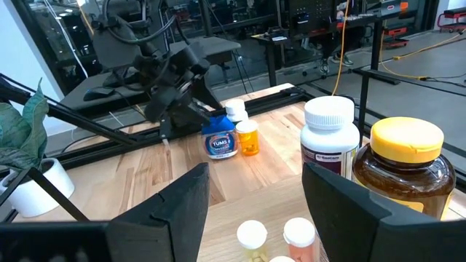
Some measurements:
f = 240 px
If one person said the blue-capped bottle at (219, 135) is left of the white bottle at (329, 132) and another said the white bottle at (329, 132) is left of the blue-capped bottle at (219, 135), which claim would be right, the first claim or the second claim?
[a] the first claim [b] the second claim
=> [a] the first claim
If the white cap at (329, 110) had been mistakenly moved to exactly where the blue-capped bottle at (219, 135) is, which way would it need to go back in the image, right or left?
[a] right [b] left
=> [a] right
Towing the blue-capped bottle at (219, 135) and the white cap at (329, 110) away from the lens together, is the blue-capped bottle at (219, 135) the trailing one?
[a] no [b] yes
=> [a] no
